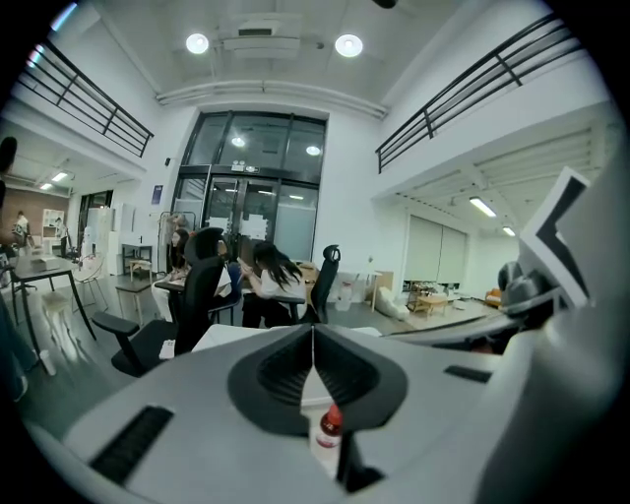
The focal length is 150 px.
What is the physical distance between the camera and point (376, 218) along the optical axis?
3230mm

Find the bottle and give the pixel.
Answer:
[329,431]

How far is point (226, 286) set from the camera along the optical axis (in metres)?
1.31

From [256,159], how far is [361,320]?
400.1 centimetres

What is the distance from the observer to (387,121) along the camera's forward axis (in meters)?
2.76

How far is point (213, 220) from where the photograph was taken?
2.85m

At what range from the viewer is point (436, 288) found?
12.357 ft

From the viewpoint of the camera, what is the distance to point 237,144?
114.50 inches

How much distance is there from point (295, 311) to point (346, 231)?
7.777 ft

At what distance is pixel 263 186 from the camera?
3010 millimetres

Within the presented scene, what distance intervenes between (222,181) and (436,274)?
6363 millimetres

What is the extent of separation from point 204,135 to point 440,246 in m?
7.44

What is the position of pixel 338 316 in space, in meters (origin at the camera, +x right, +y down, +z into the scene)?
(0.416, 1.074, 2.374)

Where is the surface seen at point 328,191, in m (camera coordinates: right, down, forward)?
(0.316, -1.307, 3.023)

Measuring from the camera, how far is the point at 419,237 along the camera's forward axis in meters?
3.61

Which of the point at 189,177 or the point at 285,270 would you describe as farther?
the point at 189,177

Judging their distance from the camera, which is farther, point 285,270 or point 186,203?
point 186,203
